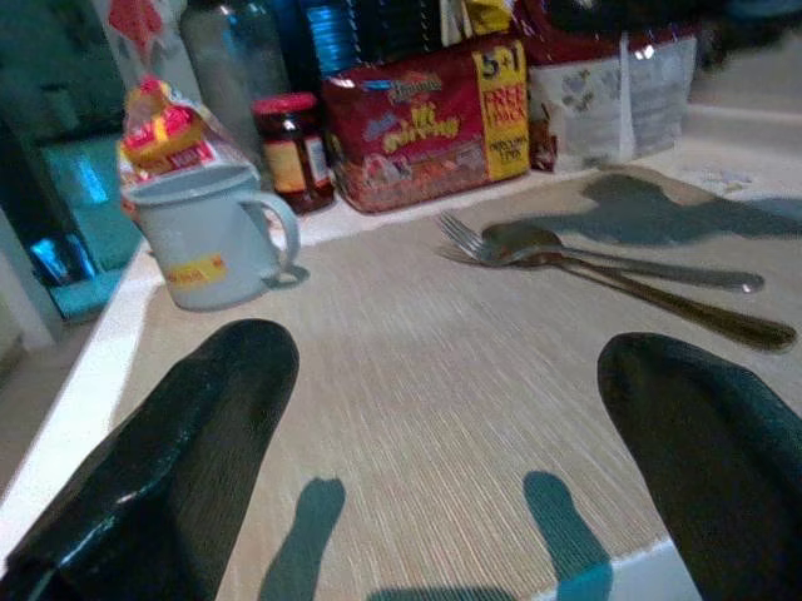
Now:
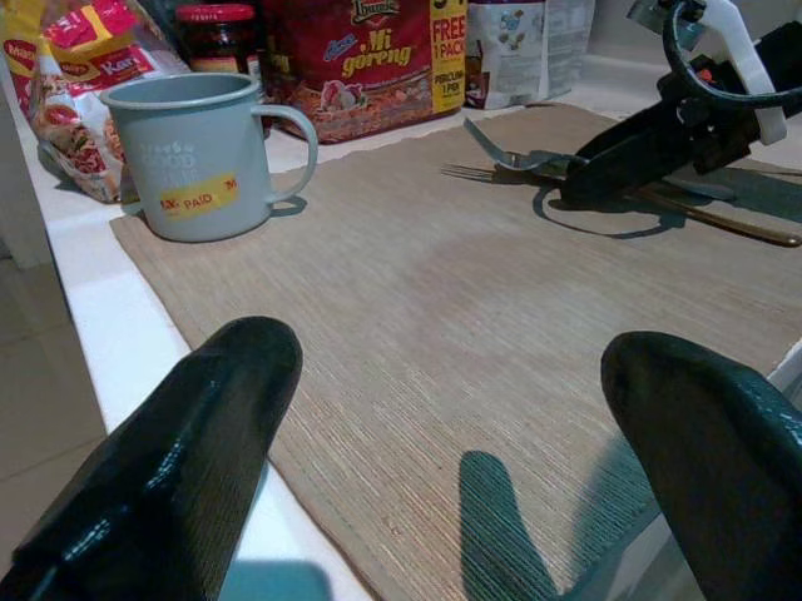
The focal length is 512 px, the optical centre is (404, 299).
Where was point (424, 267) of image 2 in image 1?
[351, 353]
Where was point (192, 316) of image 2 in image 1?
[141, 380]
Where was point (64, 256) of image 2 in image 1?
[109, 315]
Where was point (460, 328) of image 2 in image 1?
[330, 425]
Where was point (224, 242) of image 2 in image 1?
[216, 312]
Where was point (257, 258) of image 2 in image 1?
hidden
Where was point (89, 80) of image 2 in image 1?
[161, 173]
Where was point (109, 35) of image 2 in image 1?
[167, 138]
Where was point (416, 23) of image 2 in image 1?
[463, 96]
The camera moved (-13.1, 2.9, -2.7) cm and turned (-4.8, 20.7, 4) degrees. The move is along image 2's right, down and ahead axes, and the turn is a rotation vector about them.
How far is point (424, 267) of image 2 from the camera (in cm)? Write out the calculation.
In image 1: (351, 353)
Lens distortion: small
With the camera's turn undone = (351, 353) rotated by (4.8, -20.7, -4) degrees = (152, 324)
Shift in x = 152 - 424 = -272 px
Pixels from centre = 152 - 404 = -252 px
Depth = (focal length * move right - pixels from centre * move ahead) / shift = (512 * (-13.1) - (-252) * (-2.7)) / (-272) = (-6707.2 - 680.4) / (-272) = -7387.6 / (-272) = 27.2 cm
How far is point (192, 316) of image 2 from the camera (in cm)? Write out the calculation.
In image 1: (141, 380)
Lens distortion: small
With the camera's turn undone = (141, 380) rotated by (4.8, -20.7, -4) degrees = (-148, 386)
Shift in x = -148 - 192 = -340 px
Pixels from centre = -148 - 404 = -552 px
Depth = (focal length * move right - pixels from centre * move ahead) / shift = (512 * (-13.1) - (-552) * (-2.7)) / (-340) = (-6707.2 - 1490.4) / (-340) = -8197.6 / (-340) = 24.1 cm
